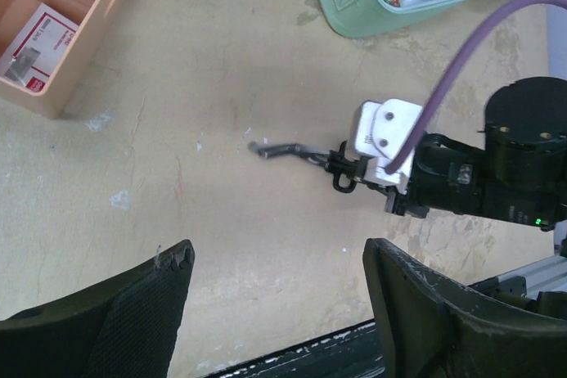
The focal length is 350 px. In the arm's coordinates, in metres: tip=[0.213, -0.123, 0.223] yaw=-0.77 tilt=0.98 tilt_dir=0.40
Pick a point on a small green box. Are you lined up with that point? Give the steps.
Small green box: pixel (360, 15)
Spot straight below the gripper: (178, 220)
Error right in the picture ≈ 0.174 m
Error up in the picture ≈ 0.222 m
Picture right, in the arm's axes = (cos(yaw), sin(yaw)) = (cos(-0.77), sin(-0.77)) = (0.718, -0.696)
Picture up, in the arm's axes = (-sin(yaw), cos(yaw)) = (0.696, 0.718)
Move = error right × picture right + error up × picture up = 0.174 × (0.718, -0.696) + 0.222 × (0.696, 0.718) = (0.279, 0.038) m
Target = tip + move = (0.213, -0.123) + (0.279, 0.038) = (0.492, -0.085) m
Length of the move = √(0.279² + 0.038²) = 0.282 m
Lined up (within 0.02 m)? 0.282 ≥ 0.02, so no
